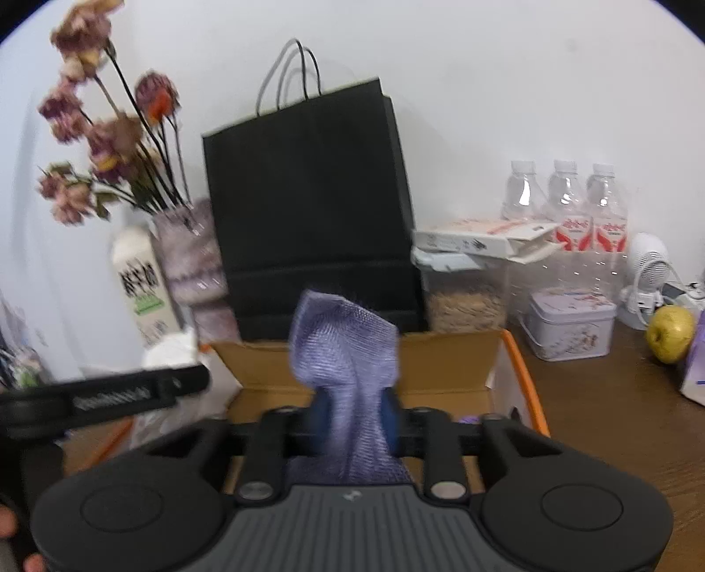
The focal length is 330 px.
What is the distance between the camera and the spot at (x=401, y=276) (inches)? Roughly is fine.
14 in
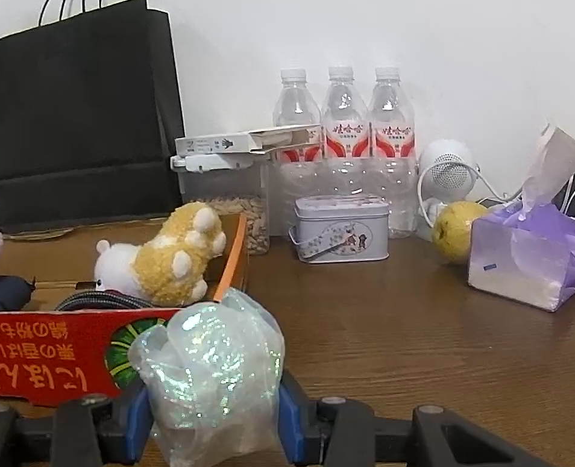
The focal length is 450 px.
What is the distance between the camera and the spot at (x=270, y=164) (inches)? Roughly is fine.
22 in
